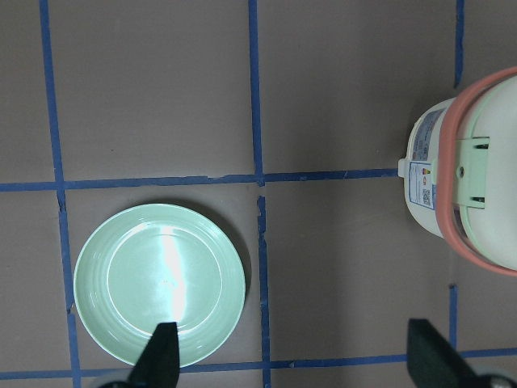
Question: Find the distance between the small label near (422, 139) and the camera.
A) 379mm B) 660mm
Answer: A

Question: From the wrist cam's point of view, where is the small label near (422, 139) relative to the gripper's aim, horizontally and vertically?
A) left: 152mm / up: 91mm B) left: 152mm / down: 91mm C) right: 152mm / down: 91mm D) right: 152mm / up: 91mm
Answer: D

